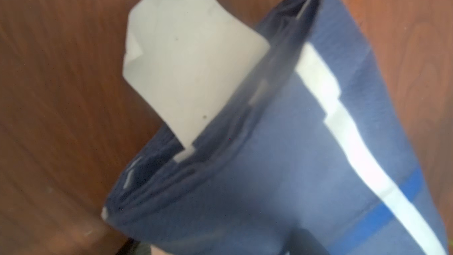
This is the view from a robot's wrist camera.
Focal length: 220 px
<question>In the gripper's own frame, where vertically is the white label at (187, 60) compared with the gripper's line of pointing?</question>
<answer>Should be 6.6 cm up.</answer>
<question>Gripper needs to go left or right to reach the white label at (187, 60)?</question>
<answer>Left.</answer>
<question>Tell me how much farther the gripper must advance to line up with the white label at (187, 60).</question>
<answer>1.4 cm forward.</answer>
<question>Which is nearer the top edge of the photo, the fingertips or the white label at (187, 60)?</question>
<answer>The white label at (187, 60) is closer to the top edge than the fingertips.</answer>
